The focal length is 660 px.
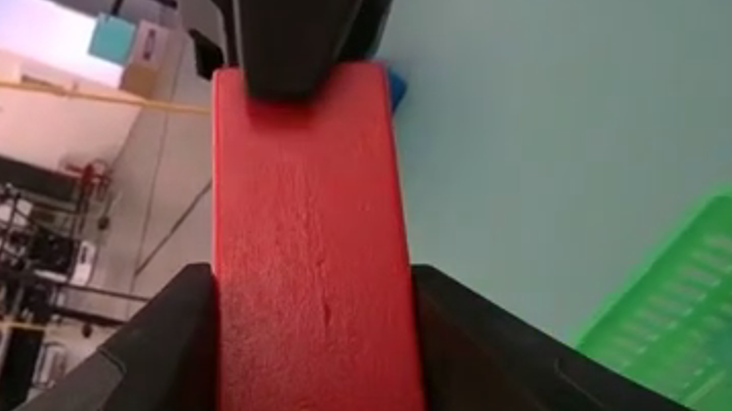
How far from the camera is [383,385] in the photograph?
92mm

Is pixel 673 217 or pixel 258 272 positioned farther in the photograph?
pixel 673 217

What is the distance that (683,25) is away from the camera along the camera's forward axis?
325 millimetres

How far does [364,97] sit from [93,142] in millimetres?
4934

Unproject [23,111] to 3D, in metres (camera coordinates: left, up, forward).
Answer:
(2.394, 0.656, 4.301)

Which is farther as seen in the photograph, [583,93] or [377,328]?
[583,93]

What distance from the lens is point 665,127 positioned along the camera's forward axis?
31.9 cm

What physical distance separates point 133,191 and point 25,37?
1321mm

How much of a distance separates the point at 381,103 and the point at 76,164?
5.00 m

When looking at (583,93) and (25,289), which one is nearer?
(583,93)

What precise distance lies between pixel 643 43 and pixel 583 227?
3.72 inches

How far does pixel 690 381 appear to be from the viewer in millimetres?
272

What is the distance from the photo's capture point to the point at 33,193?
164.42 inches

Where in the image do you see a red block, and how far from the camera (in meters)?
(311, 240), 0.100 meters

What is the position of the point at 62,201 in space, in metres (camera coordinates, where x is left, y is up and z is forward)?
(2.084, 0.024, 4.289)

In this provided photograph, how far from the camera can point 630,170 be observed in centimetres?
32.9

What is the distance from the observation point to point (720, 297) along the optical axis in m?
0.25

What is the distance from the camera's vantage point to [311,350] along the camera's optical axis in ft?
0.30
